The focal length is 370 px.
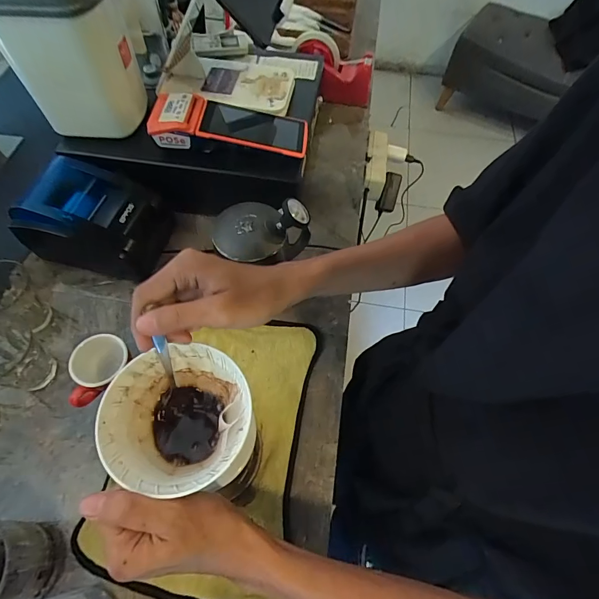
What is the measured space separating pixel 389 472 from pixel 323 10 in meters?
1.045

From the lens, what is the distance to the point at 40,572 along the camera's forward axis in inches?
14.06

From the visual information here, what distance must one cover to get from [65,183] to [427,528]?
2.052 ft

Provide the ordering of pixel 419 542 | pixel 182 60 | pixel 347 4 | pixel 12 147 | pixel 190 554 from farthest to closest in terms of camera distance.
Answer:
pixel 347 4 > pixel 12 147 > pixel 182 60 > pixel 419 542 > pixel 190 554

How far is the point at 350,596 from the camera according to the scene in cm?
25.9

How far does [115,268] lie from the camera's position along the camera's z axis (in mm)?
527

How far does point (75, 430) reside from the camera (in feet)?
1.466

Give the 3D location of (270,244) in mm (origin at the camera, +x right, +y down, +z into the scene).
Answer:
(-33, -64, 434)

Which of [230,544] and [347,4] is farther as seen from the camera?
[347,4]

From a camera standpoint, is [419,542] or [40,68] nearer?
[419,542]

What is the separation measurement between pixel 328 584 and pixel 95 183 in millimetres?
544

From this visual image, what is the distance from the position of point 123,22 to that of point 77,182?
0.223 meters

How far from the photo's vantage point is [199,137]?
0.515m

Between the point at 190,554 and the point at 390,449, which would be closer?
the point at 190,554

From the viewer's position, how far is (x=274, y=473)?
428mm

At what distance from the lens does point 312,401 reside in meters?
0.476

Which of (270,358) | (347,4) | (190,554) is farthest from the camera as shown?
(347,4)

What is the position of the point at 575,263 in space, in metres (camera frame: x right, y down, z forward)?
(0.159, -0.021, 0.216)

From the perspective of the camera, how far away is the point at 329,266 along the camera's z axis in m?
0.328

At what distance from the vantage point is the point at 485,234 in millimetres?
320

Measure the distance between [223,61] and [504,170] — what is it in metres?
0.530

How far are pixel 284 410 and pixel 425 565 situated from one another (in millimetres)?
216

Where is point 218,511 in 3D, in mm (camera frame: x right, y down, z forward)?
(-59, 153, 270)
